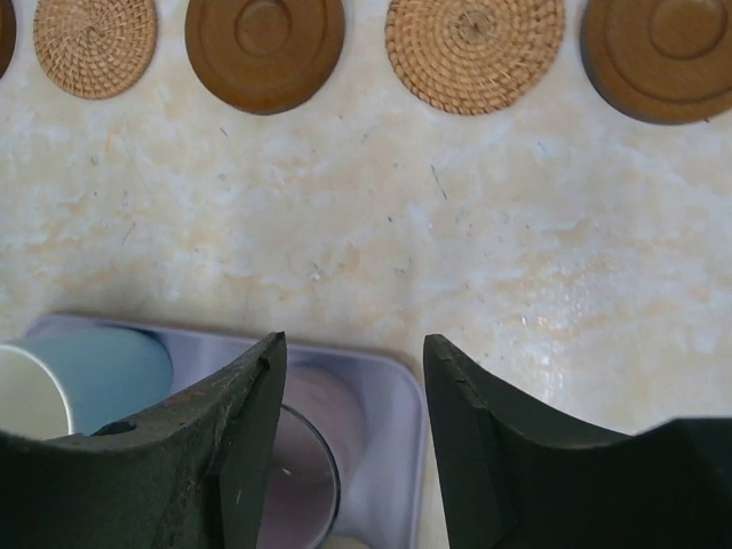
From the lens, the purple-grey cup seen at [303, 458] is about 30.5 cm away.
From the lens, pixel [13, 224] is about 34.4 cm away.
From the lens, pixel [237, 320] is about 31.6 cm away.
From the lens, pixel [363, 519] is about 30.4 cm away.
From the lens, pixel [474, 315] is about 28.7 cm away.
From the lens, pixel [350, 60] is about 29.2 cm away.
